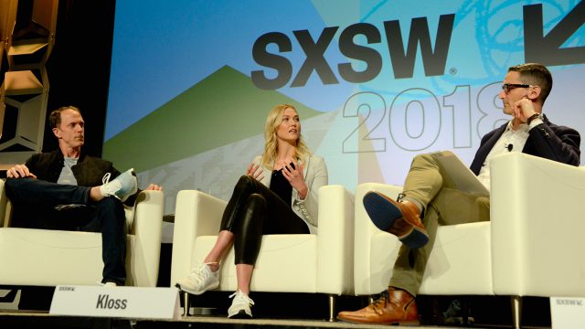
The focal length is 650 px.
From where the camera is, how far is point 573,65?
340 cm

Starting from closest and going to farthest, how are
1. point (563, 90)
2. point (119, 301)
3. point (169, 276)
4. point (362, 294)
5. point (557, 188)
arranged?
point (119, 301), point (557, 188), point (362, 294), point (563, 90), point (169, 276)

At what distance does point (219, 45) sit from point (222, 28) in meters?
0.11

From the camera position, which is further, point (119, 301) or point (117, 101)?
point (117, 101)

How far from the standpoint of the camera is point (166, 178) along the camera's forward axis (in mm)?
4035

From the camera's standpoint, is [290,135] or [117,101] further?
[117,101]

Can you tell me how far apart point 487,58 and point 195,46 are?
180cm

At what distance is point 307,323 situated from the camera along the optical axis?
2156 mm

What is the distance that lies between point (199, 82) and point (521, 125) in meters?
2.06

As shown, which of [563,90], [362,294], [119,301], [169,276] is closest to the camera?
[119,301]

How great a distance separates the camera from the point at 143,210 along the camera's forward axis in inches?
122

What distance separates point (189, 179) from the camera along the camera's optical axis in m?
3.99

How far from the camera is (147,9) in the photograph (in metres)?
4.32

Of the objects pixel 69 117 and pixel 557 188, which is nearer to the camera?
pixel 557 188

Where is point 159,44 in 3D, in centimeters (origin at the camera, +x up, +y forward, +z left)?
(78, 425, 87)

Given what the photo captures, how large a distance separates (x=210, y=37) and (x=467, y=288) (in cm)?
249

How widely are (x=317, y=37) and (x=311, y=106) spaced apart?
0.42 meters

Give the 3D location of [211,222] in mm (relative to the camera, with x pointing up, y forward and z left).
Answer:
(-275, 3092, 383)

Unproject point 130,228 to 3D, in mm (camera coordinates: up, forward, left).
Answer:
(-311, 3152, 783)

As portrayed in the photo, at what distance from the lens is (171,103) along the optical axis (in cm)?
413

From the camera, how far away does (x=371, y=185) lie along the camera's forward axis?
2682 mm

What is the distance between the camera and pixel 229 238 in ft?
9.05

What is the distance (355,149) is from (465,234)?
4.70 feet
